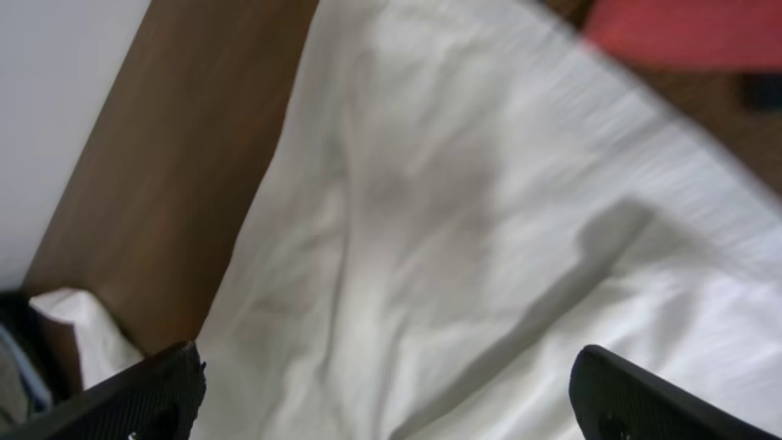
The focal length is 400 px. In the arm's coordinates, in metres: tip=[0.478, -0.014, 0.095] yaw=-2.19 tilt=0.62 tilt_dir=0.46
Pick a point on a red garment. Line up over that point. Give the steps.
Red garment: at (693, 34)
Going straight down, the gripper lands at: (509, 268)
Offset right in the image ≈ 0.058 m
Offset up in the image ≈ 0.091 m
Image right, in the arm's axes = (cos(yaw), sin(yaw)) = (cos(-2.19), sin(-2.19)) = (-0.580, -0.814)
Image up, in the arm's axes = (-sin(yaw), cos(yaw)) = (0.814, -0.580)
Move = offset right × image right + offset up × image up = 0.058 × (-0.580, -0.814) + 0.091 × (0.814, -0.580) = (0.040, -0.100) m
Target = tip + move = (0.478, -0.014) + (0.040, -0.100) = (0.518, -0.114) m
Length of the move = √(0.040² + (-0.100)²) = 0.108 m
Already lined up (within 0.02 m)? 0.108 ≥ 0.02, so no
